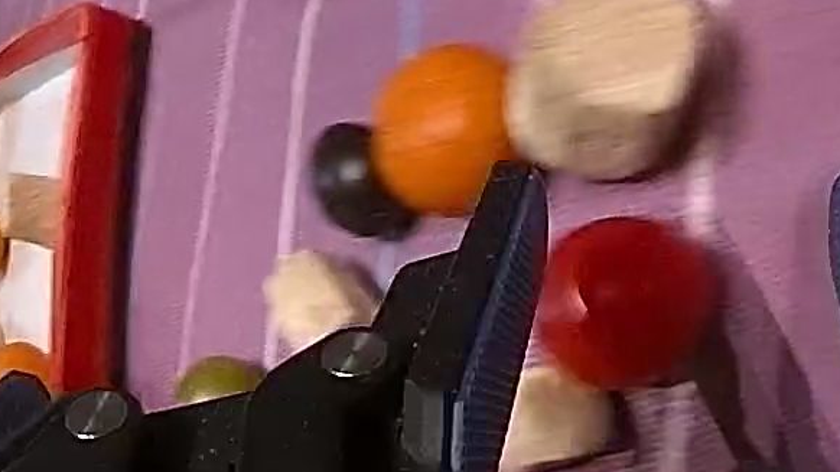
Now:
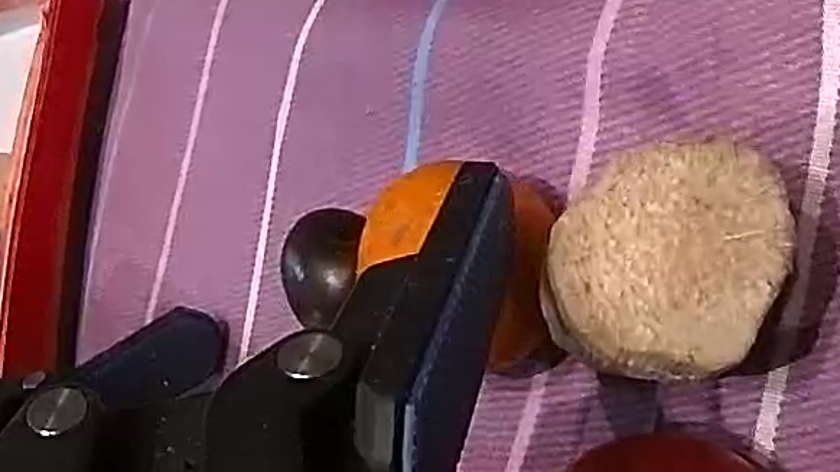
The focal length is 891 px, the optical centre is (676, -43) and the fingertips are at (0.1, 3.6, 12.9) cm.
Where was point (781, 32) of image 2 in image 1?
out of view
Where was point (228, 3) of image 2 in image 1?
[243, 5]
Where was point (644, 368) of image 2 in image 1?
[595, 155]
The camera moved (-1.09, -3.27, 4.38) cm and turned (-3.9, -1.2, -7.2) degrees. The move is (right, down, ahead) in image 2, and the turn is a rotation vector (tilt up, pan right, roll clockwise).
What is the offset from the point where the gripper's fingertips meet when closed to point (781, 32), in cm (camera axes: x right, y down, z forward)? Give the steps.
Match in image 1: out of view, so can't triangulate
Depth by eye ~ 14.3 cm
Right of the camera = (x - centre x) * depth / focal length = (781 - 676) * 14.3 / 891 = 1.7 cm
Down from the camera = (y - centre y) * depth / focal length = (32 - (-43)) * 14.3 / 891 = 1.2 cm
From the fingertips = (right, down, depth) - fingertips = (1.7, 1.2, 14.3) - (0.1, 3.6, 12.9) = (1.6, -2.4, 1.4) cm
Is that point where the fingertips would close? no
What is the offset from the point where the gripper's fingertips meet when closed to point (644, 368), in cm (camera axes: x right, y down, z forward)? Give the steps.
Match in image 1: (595, 155)
Lens distortion: too large to triangulate
Depth by eye ~ 11.0 cm
Right of the camera ~ -0.4 cm
Down from the camera ~ 5.5 cm
From the fingertips = (right, down, depth) - fingertips = (-0.4, 5.5, 11.0) - (0.1, 3.6, 12.9) = (-0.5, 1.9, -1.9) cm
Is that point where the fingertips would close? maybe
